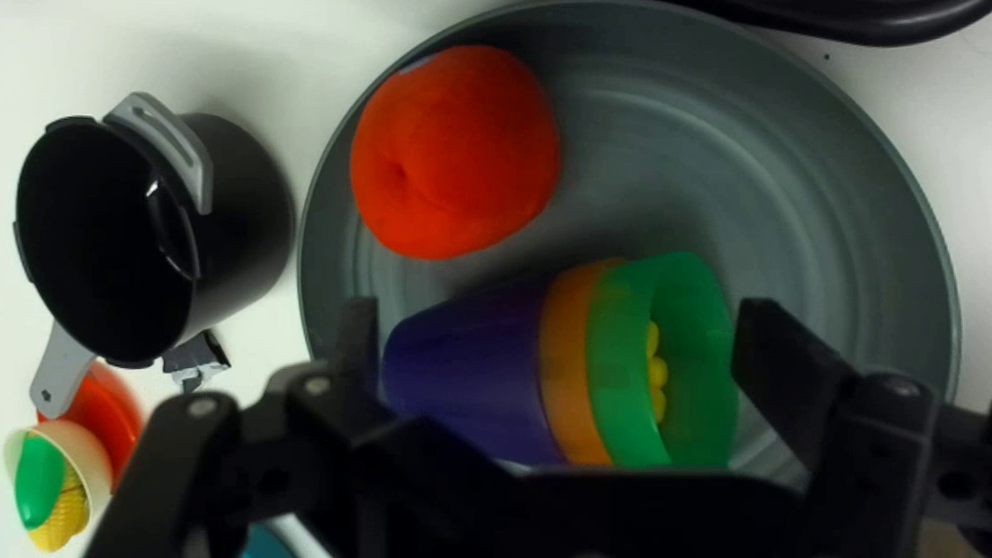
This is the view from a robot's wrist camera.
Q1. Compute the depth of the large grey round dish @ (747,145) in camera coordinates.
1. 0.235 meters 2. 0.166 meters 3. 0.083 meters 4. 0.117 meters
A1. 1

Q2. Looking at the round red plush @ (455,153), how wide is it?
1. 0.078 meters 2. 0.164 meters
A2. 1

Q3. Estimate how far from the lens the cream bowl @ (85,450) is.
1. 0.433 meters 2. 0.844 meters 3. 0.222 meters 4. 1.645 meters
A3. 1

